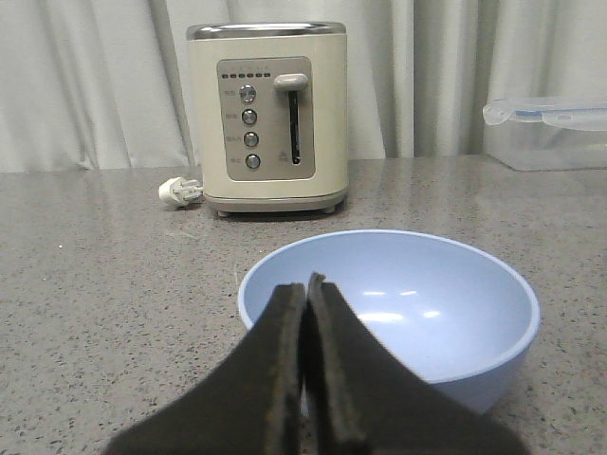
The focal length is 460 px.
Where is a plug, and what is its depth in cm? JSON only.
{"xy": [178, 192], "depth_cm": 49.6}
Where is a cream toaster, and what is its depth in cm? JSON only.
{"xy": [270, 114], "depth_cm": 41.7}
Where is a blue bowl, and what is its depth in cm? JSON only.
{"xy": [408, 303], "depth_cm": 27.2}
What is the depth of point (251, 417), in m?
0.063
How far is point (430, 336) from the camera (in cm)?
25.9
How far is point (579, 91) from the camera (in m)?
0.681
